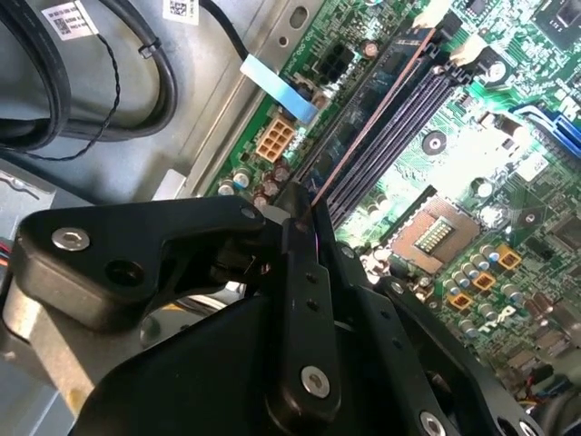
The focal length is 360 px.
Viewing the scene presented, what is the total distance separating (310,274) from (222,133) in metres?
0.11

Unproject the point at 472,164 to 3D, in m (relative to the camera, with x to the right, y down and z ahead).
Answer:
(0.092, -0.026, 0.180)

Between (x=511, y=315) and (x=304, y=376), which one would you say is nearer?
(x=304, y=376)

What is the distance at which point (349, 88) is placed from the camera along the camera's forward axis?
158mm

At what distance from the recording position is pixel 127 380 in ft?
0.18

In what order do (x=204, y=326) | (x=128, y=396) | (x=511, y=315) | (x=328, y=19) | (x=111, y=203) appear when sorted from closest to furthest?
1. (x=128, y=396)
2. (x=204, y=326)
3. (x=328, y=19)
4. (x=111, y=203)
5. (x=511, y=315)

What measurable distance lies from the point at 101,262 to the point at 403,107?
0.453ft

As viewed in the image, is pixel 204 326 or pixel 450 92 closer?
pixel 204 326

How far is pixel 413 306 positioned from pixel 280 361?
60mm

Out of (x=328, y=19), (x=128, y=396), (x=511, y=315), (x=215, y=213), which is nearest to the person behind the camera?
(x=128, y=396)

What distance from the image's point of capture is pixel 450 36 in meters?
0.13

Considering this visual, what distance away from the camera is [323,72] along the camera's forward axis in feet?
0.50

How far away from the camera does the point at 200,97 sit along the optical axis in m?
0.17

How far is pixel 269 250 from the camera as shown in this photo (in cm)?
11.2

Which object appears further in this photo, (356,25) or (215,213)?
(356,25)

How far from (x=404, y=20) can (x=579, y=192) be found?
13.3cm

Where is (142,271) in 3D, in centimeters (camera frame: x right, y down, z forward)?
(-2.9, 1.1, 7.1)

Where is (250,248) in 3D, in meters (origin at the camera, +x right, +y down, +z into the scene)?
(-0.012, 0.009, 0.108)

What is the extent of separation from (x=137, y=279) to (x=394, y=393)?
5.4 centimetres

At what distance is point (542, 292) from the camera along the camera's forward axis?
0.22m

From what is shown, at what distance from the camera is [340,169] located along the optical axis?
173mm

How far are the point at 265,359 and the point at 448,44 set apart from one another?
0.14m

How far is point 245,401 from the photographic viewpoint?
0.201 feet
